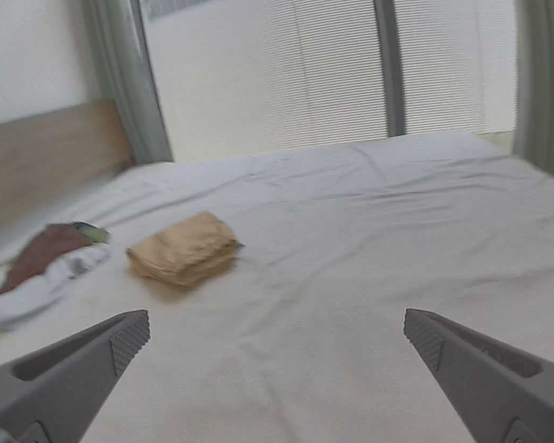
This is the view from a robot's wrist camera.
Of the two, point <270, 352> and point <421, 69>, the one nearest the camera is point <270, 352>.
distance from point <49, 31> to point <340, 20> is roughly 162.1 centimetres
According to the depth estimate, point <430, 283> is 44.1 centimetres from the camera.
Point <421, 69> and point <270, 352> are 144.8 centimetres apart.
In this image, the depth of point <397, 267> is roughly 49.8 centimetres.
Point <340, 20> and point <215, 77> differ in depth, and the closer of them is point <340, 20>.
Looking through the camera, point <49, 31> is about 99.5 centimetres away.
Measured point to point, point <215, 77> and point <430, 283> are 154.3 centimetres apart.
